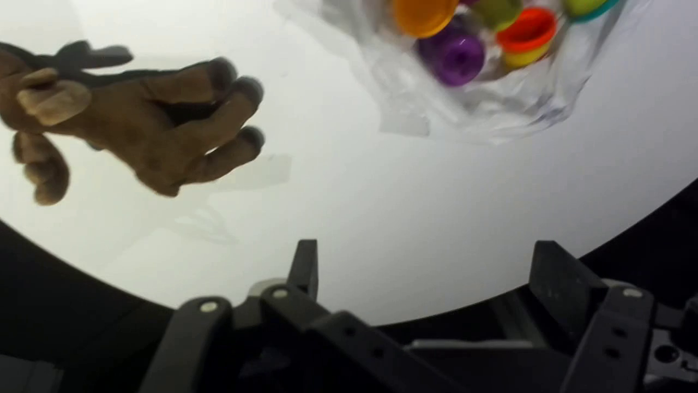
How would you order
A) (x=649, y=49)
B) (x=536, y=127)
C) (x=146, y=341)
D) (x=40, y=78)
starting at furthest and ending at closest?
1. (x=146, y=341)
2. (x=649, y=49)
3. (x=536, y=127)
4. (x=40, y=78)

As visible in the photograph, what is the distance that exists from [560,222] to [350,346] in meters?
0.66

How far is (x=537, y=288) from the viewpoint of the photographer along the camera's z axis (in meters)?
0.15

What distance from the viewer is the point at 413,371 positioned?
0.251 ft

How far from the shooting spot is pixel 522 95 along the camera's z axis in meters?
0.38

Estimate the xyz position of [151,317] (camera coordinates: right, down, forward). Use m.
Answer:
(-0.884, 0.524, 1.768)

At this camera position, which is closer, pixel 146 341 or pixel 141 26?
pixel 141 26

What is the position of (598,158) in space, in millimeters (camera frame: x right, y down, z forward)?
(346, -56, 560)

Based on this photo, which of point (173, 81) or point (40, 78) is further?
point (173, 81)

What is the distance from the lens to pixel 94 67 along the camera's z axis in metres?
0.35

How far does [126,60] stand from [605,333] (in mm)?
391

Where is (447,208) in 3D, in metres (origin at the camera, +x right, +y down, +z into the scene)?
(0.137, 0.013, 0.569)

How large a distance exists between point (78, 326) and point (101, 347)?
20.1 cm

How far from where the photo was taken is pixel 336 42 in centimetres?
36.7

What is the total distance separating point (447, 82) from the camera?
1.162 feet

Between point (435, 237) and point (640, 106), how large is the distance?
0.32m

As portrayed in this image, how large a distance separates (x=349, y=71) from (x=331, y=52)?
0.03m

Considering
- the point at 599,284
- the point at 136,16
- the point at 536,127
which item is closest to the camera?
the point at 599,284

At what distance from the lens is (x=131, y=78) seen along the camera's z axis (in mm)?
359

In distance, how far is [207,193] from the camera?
1.536 ft

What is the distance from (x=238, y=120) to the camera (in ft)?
1.17

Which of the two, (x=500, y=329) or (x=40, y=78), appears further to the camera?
(x=500, y=329)

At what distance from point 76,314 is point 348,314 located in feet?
6.51
